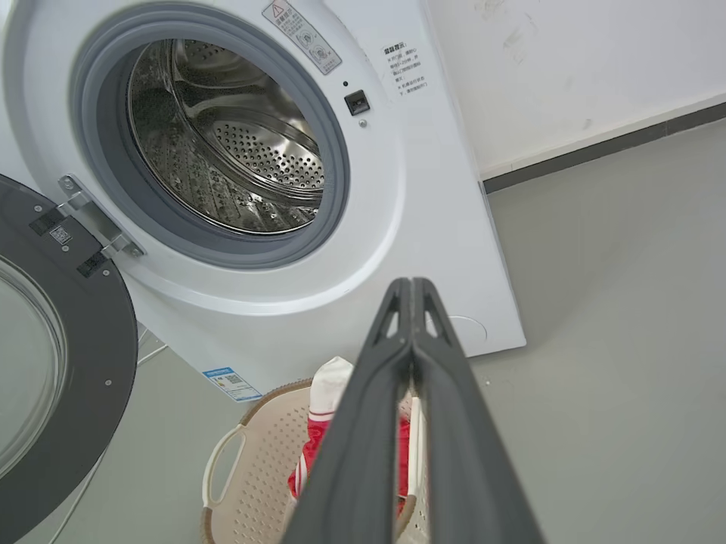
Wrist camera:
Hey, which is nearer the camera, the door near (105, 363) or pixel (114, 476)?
The door near (105, 363) sits closer.
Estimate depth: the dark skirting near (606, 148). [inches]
Maybe 36.1 inches.
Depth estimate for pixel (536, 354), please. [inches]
Approximately 24.5 inches.
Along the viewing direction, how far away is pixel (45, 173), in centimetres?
The depth is 53.2 centimetres.
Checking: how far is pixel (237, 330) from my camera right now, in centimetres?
Depth: 66.6 centimetres.
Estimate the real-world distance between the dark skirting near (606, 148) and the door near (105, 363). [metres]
Looks like 1.158 metres.
